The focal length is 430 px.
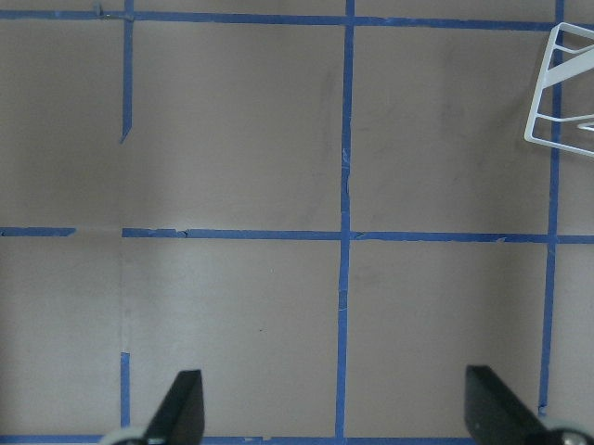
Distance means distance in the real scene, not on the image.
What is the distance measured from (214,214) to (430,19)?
1.064 feet

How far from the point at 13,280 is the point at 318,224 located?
35.0 centimetres

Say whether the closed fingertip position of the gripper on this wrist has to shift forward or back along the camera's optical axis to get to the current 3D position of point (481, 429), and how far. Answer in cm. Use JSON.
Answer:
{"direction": "back", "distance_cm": 2.7}

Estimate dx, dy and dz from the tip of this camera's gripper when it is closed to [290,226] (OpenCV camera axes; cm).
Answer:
(-2.1, -5.3, 32.8)

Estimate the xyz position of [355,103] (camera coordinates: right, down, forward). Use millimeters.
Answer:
(63, -134, 483)

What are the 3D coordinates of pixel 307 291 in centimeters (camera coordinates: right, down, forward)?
(1.0, 7.9, 49.2)

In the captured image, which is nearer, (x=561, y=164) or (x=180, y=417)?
(x=180, y=417)

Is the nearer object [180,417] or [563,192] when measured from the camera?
[180,417]

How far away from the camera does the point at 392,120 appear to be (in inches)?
19.08

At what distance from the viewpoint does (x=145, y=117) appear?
479mm

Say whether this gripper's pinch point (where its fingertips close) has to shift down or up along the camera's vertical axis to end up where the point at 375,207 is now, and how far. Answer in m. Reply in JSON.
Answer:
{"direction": "up", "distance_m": 0.075}

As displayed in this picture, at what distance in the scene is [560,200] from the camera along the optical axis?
0.493 metres

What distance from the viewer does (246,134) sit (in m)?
0.482

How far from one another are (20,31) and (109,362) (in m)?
0.382

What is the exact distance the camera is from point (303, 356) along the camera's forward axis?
496mm

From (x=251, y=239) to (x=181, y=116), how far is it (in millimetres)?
158

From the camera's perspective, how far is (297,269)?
19.32 inches

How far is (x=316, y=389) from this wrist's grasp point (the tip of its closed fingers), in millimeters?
364

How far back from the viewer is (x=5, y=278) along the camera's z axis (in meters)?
0.484

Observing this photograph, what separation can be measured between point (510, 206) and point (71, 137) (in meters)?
0.500

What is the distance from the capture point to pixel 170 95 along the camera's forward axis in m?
0.478

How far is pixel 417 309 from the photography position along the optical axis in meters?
0.496

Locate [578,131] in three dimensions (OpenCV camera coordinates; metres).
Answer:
(0.318, -0.104, 0.488)

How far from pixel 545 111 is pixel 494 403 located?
46.2 cm

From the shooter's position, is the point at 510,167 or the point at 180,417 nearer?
the point at 180,417
